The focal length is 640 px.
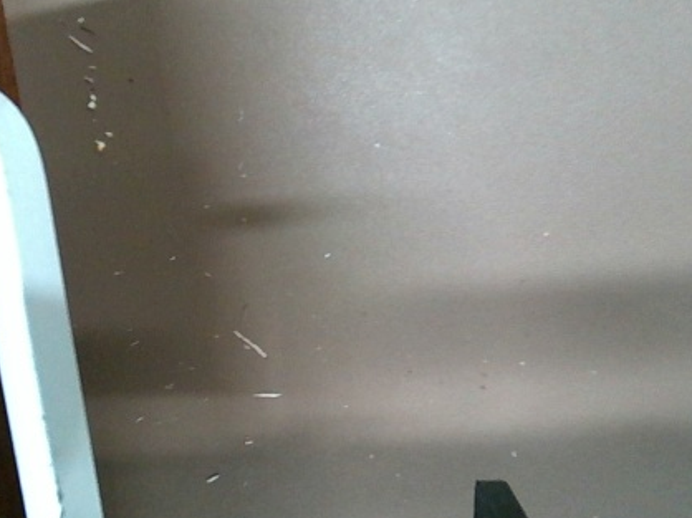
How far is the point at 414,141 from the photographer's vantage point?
23.9 cm

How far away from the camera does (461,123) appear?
0.234 metres

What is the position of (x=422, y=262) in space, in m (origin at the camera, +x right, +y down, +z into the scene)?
(0.029, 0.001, 0.245)

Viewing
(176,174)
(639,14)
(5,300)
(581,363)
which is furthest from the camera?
(176,174)

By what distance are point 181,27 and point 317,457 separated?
18.2 cm

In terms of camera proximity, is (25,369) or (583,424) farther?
(583,424)

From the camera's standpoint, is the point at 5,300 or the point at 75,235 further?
the point at 75,235

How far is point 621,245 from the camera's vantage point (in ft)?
0.751

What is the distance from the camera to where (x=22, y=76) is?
0.268m

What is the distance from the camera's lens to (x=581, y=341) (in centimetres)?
23.7

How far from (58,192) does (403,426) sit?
0.576 ft

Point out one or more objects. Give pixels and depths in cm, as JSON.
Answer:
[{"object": "white U-shaped bar handle", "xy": [10, 350], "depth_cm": 10.9}]

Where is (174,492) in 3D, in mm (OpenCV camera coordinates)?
(-76, 104, 283)

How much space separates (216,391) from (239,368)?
0.051 feet

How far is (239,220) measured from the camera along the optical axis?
25.8cm

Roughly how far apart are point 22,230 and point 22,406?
31 mm

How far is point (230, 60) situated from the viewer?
0.248 meters

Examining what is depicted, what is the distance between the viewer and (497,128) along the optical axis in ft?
0.761
